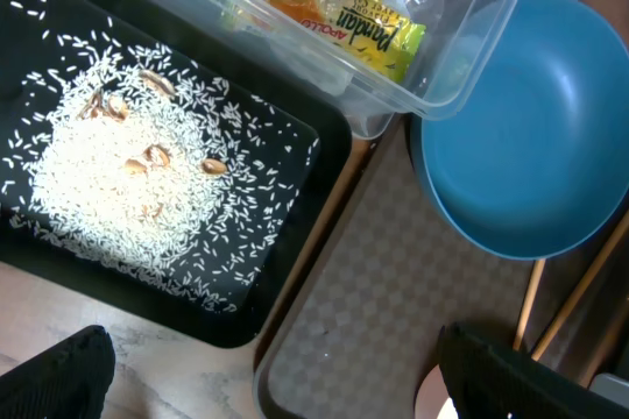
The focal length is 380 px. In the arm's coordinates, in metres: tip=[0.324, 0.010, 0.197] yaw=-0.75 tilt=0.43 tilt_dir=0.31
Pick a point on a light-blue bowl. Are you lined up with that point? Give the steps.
Light-blue bowl: pixel (524, 163)
Going straight down, the gripper lands at: (214, 232)
Gap right in the picture: about 0.278 m
Gap up in the picture: about 0.058 m
Picture right, in the arm's axes = (cos(yaw), sin(yaw)) = (cos(-0.75), sin(-0.75)) = (0.732, -0.682)
Picture up, in the arm's axes = (-sin(yaw), cos(yaw)) = (0.682, 0.732)
Move = gap right * picture right + gap up * picture up = 0.278 * (0.732, -0.682) + 0.058 * (0.682, 0.732) = (0.243, -0.147) m
Goal = tip + move = (0.324, 0.010) + (0.243, -0.147) = (0.567, -0.137) m
Length of the move = sqrt(0.243^2 + (-0.147)^2) = 0.284 m
Lined up (within 0.02 m)? 0.284 >= 0.02, so no
